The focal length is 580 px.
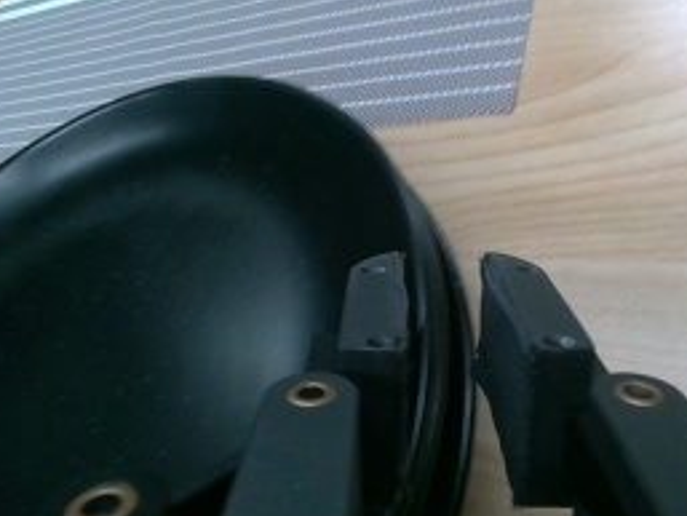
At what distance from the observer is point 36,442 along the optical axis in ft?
0.620

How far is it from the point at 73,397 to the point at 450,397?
0.142 metres

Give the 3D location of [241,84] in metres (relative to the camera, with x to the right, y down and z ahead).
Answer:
(-0.033, -0.058, 0.197)

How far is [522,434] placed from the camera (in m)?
0.075

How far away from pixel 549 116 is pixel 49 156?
18.3 cm

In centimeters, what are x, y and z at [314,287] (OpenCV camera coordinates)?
(-0.8, 0.9, 17.0)

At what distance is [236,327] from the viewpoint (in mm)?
180

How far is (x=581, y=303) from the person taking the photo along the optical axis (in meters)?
0.151

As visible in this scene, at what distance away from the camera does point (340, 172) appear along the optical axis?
6.61 inches

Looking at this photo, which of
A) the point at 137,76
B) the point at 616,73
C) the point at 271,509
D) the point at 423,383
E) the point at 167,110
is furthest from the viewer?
the point at 137,76

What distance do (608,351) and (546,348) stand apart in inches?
3.26

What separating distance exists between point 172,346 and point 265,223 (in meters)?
0.049

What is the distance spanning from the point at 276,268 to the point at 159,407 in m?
0.054

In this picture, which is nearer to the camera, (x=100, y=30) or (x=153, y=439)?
(x=153, y=439)

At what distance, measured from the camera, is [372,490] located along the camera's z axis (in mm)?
75

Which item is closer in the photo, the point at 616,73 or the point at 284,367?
the point at 284,367

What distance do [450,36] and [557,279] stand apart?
0.406 ft

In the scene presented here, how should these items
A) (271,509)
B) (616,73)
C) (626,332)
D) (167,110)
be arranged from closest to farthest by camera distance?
(271,509) → (626,332) → (616,73) → (167,110)

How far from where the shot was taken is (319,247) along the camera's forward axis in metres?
0.172

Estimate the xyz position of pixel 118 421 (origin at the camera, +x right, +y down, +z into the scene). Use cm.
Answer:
(-6.8, 5.0, 18.1)

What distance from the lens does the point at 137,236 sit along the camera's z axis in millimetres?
215

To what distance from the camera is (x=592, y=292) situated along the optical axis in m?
0.151

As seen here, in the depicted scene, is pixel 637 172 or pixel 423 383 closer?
pixel 423 383
